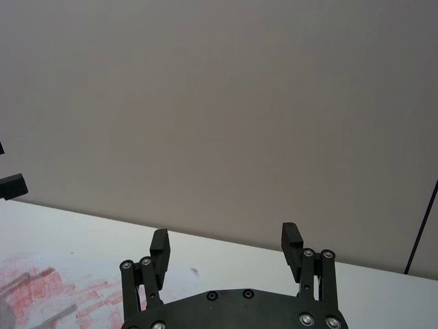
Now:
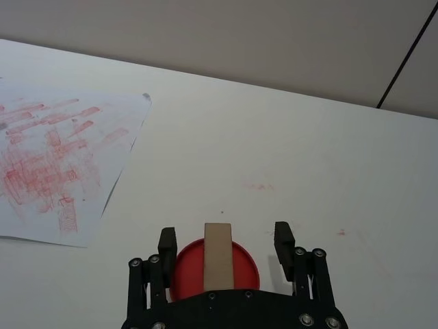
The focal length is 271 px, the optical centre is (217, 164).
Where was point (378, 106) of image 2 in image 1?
[406, 271]
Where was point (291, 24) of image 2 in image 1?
[314, 208]
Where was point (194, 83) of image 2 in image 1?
[233, 252]
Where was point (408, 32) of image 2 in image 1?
[414, 215]
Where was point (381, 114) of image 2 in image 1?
[411, 280]
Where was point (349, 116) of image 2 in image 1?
[381, 284]
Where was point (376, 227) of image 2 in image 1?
out of view
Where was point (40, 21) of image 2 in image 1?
[108, 201]
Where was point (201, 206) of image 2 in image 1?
out of view
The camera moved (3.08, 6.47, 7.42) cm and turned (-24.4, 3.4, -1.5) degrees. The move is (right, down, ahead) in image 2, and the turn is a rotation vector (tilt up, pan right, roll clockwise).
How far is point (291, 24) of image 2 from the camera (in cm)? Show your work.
Same point in image 1: (314, 208)
Lens distortion: small
Without the rotation = (314, 208) rotated by (24.4, -3.4, 1.5) degrees = (298, 93)
Parallax in y = 93 - 24 = 69 px
Pixels from centre = 93 - 164 = -71 px
Depth = (focal length * move down - pixels from centre * move ahead) / parallax = (271 * 6.47 - (-71) * 7.42) / 69 = (1753.37 - (-526.82)) / 69 = 2280.19 / 69 = 33.0 cm
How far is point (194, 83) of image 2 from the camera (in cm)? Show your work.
Same point in image 1: (233, 252)
Lens distortion: small
Without the rotation = (233, 252) rotated by (24.4, -3.4, 1.5) degrees = (216, 134)
Parallax in y = 134 - 83 = 51 px
Pixels from centre = 134 - 164 = -30 px
Depth = (focal length * move down - pixels from centre * move ahead) / parallax = (271 * 6.47 - (-30) * 7.42) / 51 = (1753.37 - (-222.6)) / 51 = 1975.97 / 51 = 38.7 cm
